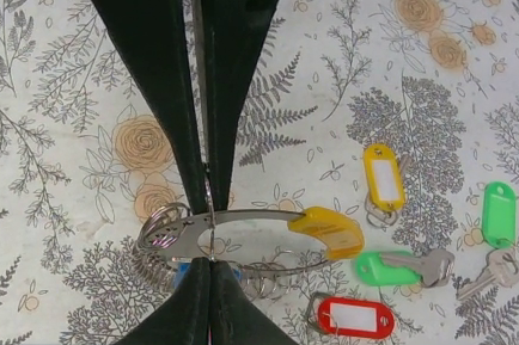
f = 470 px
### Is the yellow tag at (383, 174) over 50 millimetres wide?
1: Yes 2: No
2

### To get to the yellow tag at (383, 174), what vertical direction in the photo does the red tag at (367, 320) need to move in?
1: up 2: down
1

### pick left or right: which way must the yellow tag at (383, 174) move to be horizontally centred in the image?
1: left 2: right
1

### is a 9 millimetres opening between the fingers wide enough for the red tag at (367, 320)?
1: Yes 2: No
2

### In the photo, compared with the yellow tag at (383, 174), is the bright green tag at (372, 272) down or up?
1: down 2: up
1

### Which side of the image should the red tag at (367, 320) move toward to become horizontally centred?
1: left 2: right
1

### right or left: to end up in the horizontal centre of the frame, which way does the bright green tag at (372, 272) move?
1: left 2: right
1

